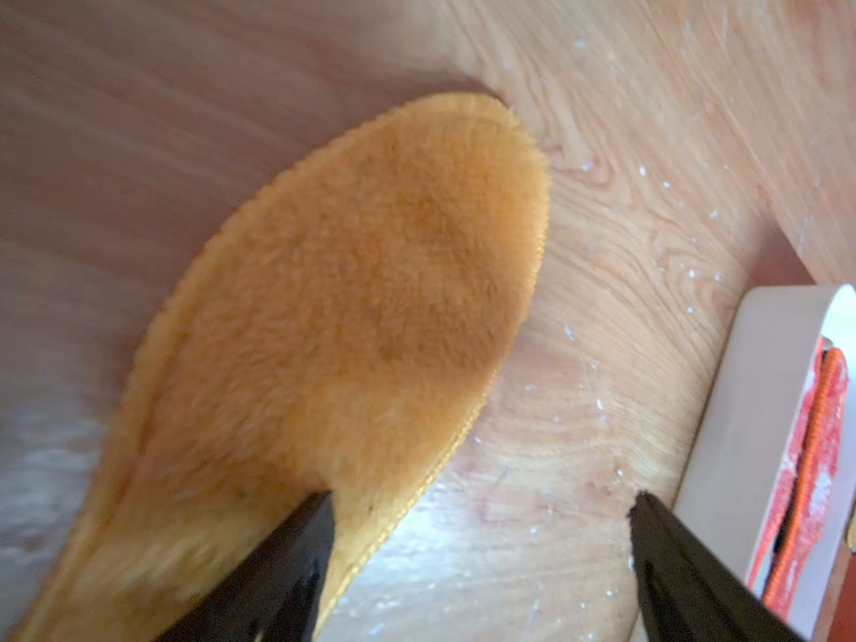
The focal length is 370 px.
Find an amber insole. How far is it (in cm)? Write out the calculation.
Pixel: (326, 345)
Endpoints: (164, 306), (428, 485)
Apparent size = √((428 − 164)² + (485 − 306)²) = 319 px
Real size ≈ 8.0 cm
Depth = focal length × real size ÷ apparent size = 370 × 8.0 ÷ 319 = 9.3 cm
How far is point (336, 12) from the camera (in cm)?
8.4
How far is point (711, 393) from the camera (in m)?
0.218
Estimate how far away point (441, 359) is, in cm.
10.9
